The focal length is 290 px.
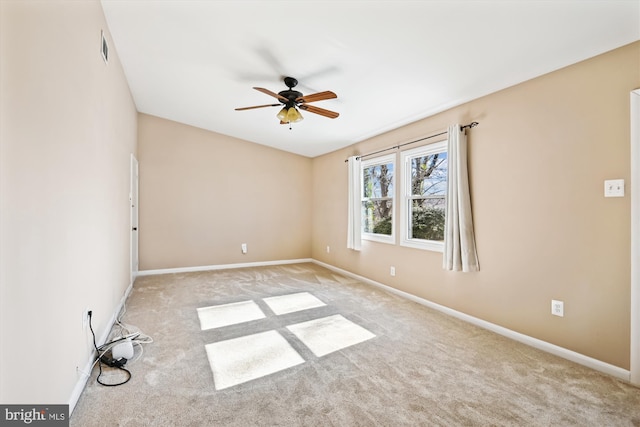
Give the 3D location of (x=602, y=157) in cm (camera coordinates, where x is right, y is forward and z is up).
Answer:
(212, 214, 42)

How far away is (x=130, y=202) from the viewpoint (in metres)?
4.09

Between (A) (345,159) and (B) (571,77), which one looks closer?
(B) (571,77)

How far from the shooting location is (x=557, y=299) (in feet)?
7.86

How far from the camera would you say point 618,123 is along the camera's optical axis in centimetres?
207

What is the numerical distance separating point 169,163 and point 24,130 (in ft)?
14.1

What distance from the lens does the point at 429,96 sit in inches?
122

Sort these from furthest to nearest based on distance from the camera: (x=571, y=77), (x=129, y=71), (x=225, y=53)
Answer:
(x=129, y=71), (x=225, y=53), (x=571, y=77)

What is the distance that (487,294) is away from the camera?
2.92 m

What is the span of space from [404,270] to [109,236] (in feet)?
11.5

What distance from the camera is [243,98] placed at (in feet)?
12.6

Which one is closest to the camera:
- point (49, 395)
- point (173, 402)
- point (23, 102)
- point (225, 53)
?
point (23, 102)

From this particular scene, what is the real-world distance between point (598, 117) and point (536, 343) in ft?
6.30

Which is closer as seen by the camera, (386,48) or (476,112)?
(386,48)

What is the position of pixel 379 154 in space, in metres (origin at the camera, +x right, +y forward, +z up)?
(0.92, 4.43, 0.92)

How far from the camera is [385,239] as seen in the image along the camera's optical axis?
14.3 ft

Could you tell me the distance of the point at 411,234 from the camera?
3.94 metres

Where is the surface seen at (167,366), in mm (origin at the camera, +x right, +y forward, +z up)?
(-1163, 2174, -1166)

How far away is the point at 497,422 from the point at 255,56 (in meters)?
3.38

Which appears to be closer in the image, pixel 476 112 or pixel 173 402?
pixel 173 402

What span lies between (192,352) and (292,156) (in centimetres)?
472

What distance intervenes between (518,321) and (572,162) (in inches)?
58.0

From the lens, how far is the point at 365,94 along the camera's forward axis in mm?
3264
